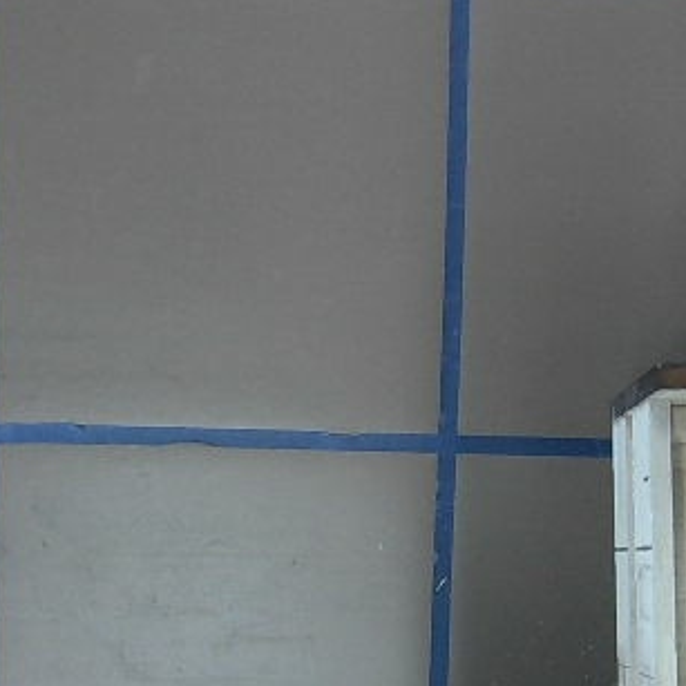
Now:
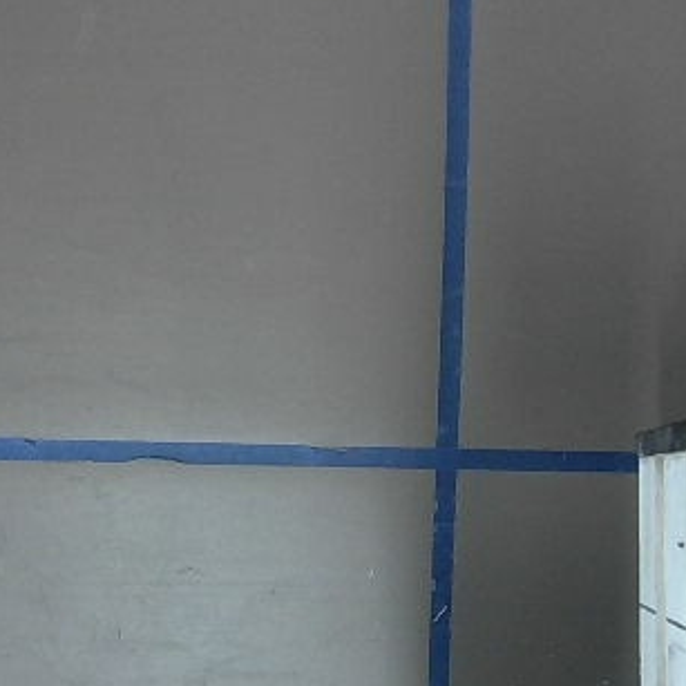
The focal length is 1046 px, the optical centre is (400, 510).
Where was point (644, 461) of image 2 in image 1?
[616, 423]
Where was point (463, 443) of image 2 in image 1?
[462, 430]
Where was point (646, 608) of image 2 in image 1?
[620, 549]
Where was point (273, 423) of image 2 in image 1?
[295, 411]
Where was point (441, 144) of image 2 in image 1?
[442, 171]
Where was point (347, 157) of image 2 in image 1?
[362, 182]
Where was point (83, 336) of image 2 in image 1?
[130, 334]
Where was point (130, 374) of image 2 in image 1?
[170, 368]
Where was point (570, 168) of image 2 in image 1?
[554, 193]
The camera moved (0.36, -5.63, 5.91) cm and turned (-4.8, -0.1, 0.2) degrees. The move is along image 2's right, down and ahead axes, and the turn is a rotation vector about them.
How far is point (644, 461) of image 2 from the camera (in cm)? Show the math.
Same point in image 1: (616, 423)
Lens distortion: small
Without the rotation = (616, 423) rotated by (4.8, 0.1, -0.2) degrees = (620, 333)
Parallax in y = 333 − 461 = -128 px
Pixels from centre = 333 − 510 = -177 px
Depth = (focal length × move down − pixels from centre × move ahead) / parallax = (1046 × (-5.63) − (-177) × 5.91) / (-128) = (-5888.98 − (-1046.07)) / (-128) = -4842.91 / (-128) = 37.8 cm
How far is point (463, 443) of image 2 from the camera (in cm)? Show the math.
Same point in image 1: (462, 430)
Lens distortion: small
Without the rotation = (462, 430) rotated by (4.8, 0.1, -0.2) degrees = (464, 341)
Parallax in y = 341 − 443 = -102 px
Pixels from centre = 341 − 510 = -169 px
Depth = (focal length × move down − pixels from centre × move ahead) / parallax = (1046 × (-5.63) − (-169) × 5.91) / (-102) = (-5888.98 − (-998.79)) / (-102) = -4890.19 / (-102) = 47.9 cm
